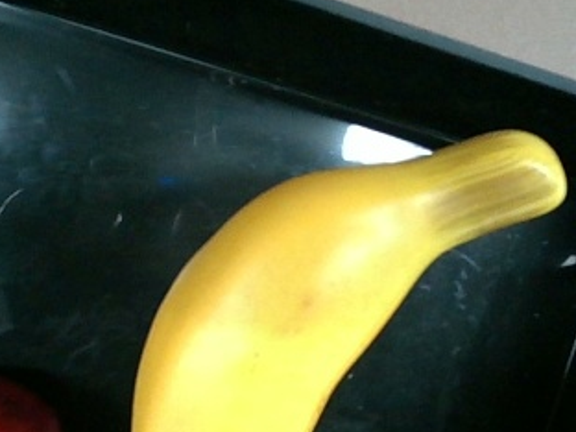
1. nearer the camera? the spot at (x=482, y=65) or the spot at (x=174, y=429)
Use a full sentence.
Between the spot at (x=482, y=65) and the spot at (x=174, y=429), the one more in the foreground is the spot at (x=174, y=429).
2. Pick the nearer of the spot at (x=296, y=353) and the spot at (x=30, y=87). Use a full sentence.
When the spot at (x=296, y=353) and the spot at (x=30, y=87) are compared by distance to the camera, the closer is the spot at (x=296, y=353).
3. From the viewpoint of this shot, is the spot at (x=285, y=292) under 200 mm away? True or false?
true
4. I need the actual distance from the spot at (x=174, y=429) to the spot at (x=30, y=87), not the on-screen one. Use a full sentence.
The estimated distance from the spot at (x=30, y=87) to the spot at (x=174, y=429) is 172 mm.
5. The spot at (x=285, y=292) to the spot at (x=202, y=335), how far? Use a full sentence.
The Euclidean distance from the spot at (x=285, y=292) to the spot at (x=202, y=335) measures 17 mm.
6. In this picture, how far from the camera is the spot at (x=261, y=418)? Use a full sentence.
The estimated depth of the spot at (x=261, y=418) from the camera is 130 mm.
